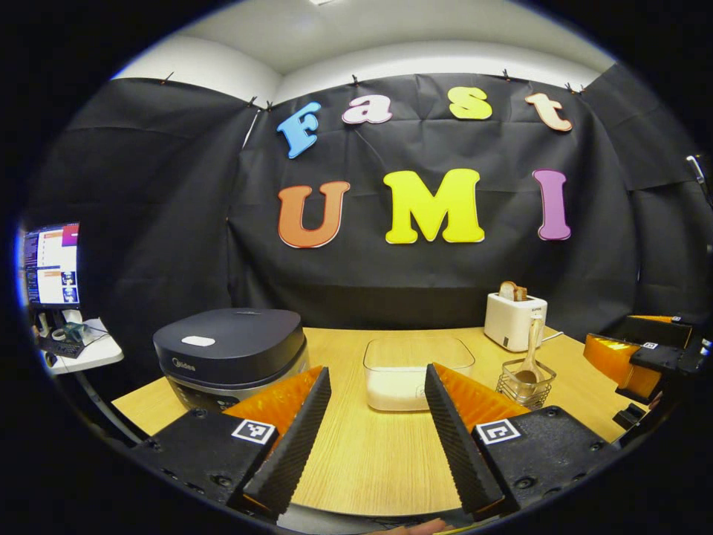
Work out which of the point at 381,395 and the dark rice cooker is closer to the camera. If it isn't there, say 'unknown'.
the dark rice cooker
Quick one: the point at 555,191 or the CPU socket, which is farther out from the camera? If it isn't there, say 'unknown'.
unknown
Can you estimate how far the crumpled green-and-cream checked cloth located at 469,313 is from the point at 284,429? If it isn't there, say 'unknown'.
unknown
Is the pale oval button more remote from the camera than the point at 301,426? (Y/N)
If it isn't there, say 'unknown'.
Y
